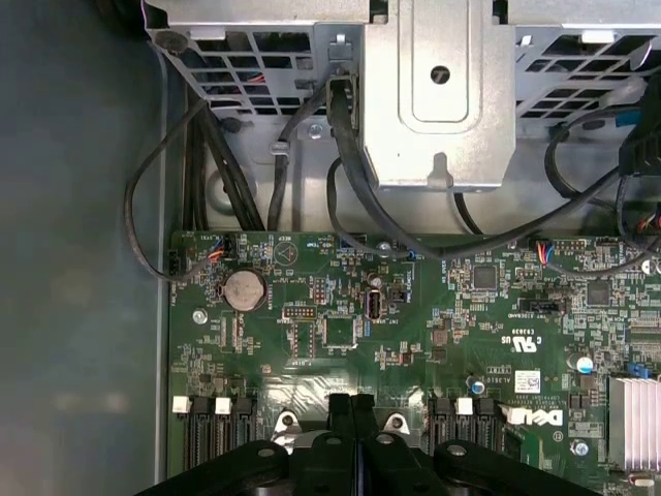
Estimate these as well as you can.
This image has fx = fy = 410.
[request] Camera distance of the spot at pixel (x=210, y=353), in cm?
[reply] The spot at pixel (x=210, y=353) sits about 21.1 centimeters away.
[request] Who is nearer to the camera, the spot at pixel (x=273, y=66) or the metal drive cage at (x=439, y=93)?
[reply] The metal drive cage at (x=439, y=93) is in front.
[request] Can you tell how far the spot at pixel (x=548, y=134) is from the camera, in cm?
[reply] Roughly 22.7 centimeters.
